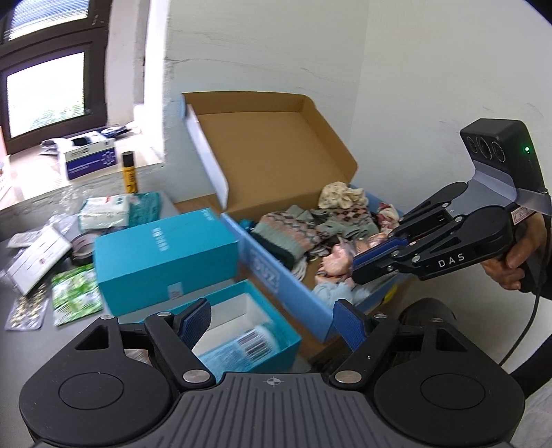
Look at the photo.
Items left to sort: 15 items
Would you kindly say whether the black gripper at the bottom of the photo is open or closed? The gripper at the bottom appears to be open, with its two jaws apart.
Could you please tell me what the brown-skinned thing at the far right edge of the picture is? A person's hand
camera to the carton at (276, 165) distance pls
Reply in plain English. 49.5 cm from the camera.
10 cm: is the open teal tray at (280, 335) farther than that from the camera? yes
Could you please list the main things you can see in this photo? I can see teal boxes, a large open box of crumpled items, small packets, a window, a hand, and black gripper parts.
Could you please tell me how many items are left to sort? There are 15 items left to sort.
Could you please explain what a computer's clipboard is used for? A clipboard temporarily holds copied or cut content so that it can be pasted elsewhere.
